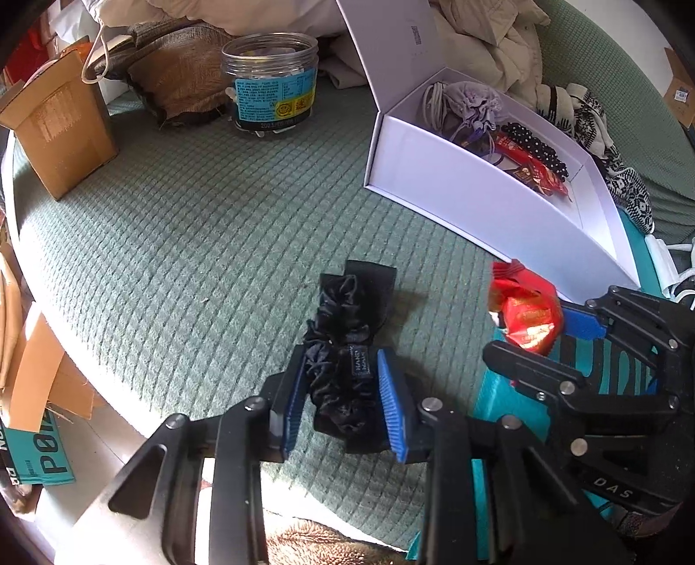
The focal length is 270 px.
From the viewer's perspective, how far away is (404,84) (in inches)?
6.73

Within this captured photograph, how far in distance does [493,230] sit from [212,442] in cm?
21.0

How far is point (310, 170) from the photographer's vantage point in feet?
0.682

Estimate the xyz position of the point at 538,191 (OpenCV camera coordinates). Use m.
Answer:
(0.213, -0.101, 0.230)

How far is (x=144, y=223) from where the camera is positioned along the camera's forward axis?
159 millimetres

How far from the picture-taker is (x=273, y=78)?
0.165 m

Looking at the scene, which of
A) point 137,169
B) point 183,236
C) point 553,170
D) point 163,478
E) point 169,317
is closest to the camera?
point 163,478

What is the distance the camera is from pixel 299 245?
172 mm

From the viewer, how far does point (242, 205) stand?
180 mm

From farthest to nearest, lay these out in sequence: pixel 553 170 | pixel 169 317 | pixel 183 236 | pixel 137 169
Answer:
pixel 553 170, pixel 137 169, pixel 183 236, pixel 169 317

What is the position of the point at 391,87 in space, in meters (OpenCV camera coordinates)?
(0.032, -0.139, 0.153)

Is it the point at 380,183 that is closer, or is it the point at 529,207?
the point at 529,207

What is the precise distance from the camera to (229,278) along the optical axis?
0.154 meters

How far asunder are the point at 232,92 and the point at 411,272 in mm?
215

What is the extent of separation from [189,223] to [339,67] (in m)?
0.295

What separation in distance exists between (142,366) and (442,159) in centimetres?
23.0

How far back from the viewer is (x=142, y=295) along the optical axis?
0.450ft

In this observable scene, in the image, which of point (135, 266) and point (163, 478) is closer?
point (163, 478)

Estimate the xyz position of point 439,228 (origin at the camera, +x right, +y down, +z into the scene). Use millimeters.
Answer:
(72, -42, 199)

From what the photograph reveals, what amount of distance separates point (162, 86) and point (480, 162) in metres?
0.343

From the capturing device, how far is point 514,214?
0.159 m

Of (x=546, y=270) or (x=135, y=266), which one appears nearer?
(x=135, y=266)

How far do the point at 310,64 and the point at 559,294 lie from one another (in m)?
0.296
